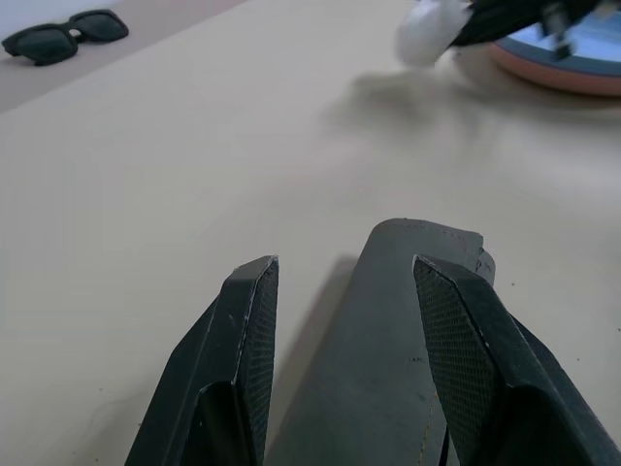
Question: Find the distance between pixel x=440, y=91 and the camera. (in mm)
Answer: I'd say 336 millimeters.

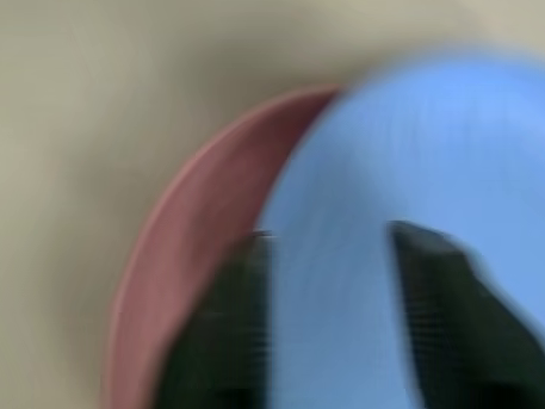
Question: Find the distance between pixel x=93, y=80 and the camera. (in mm)
Answer: I'd say 160 millimeters.

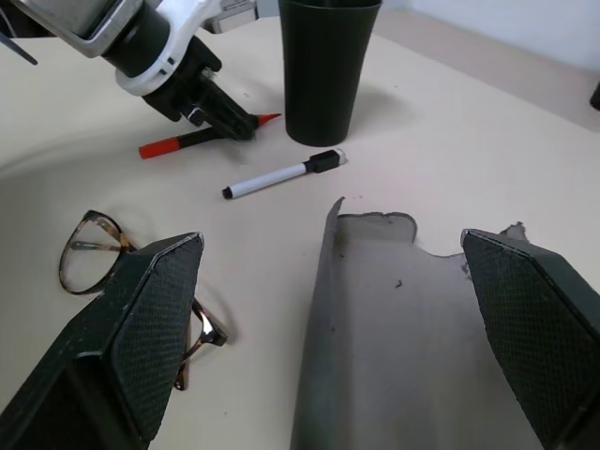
Question: Find the distance between pixel x=182, y=93 and the camera. (in mm)
Answer: I'd say 265 millimeters.

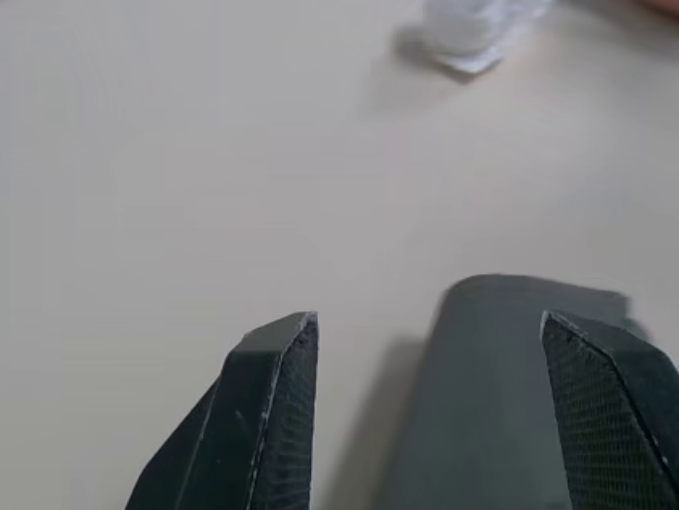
Question: Find the distance between pixel x=607, y=20 and the camera. (in mm)
Answer: I'd say 345 millimeters.

